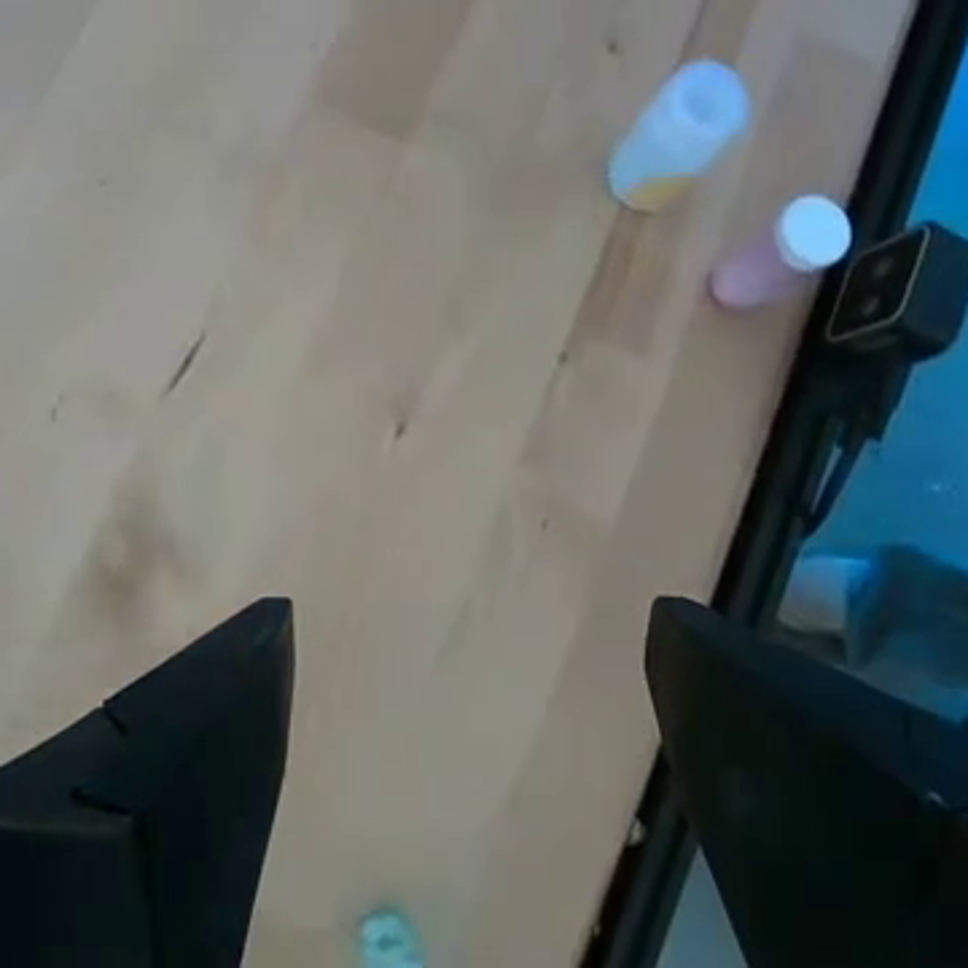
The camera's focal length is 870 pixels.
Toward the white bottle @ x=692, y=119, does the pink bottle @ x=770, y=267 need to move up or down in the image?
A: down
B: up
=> B
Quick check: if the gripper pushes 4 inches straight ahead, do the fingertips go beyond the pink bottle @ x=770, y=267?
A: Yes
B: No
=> B
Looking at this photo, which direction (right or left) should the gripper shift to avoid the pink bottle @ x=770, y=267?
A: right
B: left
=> B
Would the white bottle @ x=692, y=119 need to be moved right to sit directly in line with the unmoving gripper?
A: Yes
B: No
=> B
